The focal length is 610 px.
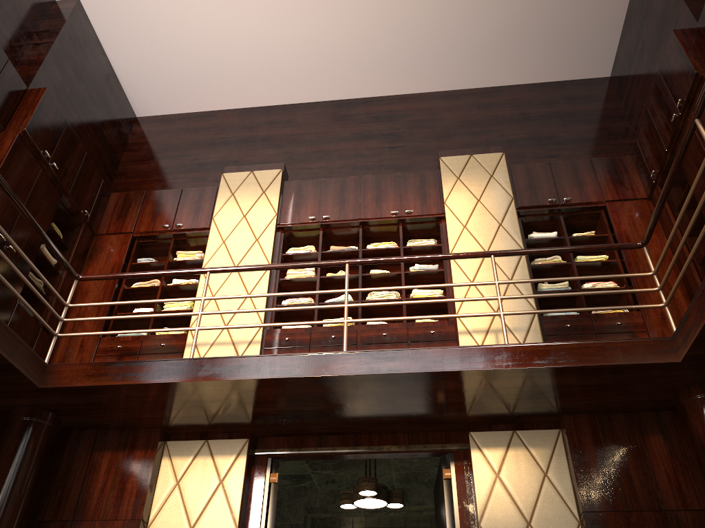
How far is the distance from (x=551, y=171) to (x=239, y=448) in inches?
141

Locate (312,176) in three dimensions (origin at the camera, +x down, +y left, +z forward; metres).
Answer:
(-0.91, 0.41, 6.30)

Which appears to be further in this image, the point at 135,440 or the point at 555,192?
the point at 555,192

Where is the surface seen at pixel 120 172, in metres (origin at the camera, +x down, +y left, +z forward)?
(-1.00, 2.54, 6.68)

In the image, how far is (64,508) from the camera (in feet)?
13.0

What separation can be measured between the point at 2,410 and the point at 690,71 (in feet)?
17.2

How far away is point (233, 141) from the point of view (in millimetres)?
6790

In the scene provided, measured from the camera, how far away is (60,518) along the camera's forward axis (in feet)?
12.8

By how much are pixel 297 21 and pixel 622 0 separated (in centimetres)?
325

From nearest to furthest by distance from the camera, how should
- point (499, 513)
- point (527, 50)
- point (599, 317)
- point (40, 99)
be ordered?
point (499, 513) < point (599, 317) < point (40, 99) < point (527, 50)

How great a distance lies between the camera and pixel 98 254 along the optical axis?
5519 millimetres

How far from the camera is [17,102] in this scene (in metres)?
4.90

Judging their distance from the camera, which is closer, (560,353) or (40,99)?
(560,353)

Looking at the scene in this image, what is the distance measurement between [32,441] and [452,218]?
3.54 metres

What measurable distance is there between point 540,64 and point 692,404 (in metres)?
4.28

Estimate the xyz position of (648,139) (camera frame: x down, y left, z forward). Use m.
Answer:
(-1.04, -2.47, 5.10)

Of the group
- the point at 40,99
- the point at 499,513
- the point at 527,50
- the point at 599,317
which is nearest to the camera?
the point at 499,513

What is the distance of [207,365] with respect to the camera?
3741mm

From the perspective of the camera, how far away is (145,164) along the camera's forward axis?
22.0 feet

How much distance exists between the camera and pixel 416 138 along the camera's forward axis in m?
6.48

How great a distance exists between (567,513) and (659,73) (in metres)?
3.41

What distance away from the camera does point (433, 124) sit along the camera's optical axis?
658cm

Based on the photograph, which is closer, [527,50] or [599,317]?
[599,317]
